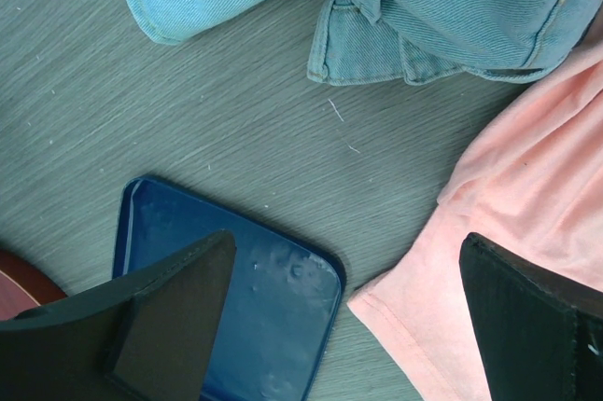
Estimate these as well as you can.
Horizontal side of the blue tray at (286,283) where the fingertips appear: right
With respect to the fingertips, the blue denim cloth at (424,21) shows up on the right side of the frame.
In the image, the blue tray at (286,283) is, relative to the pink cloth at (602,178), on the left.
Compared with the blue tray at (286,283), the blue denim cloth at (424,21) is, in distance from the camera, closer.
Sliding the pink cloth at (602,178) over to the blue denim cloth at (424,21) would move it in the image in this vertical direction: up.
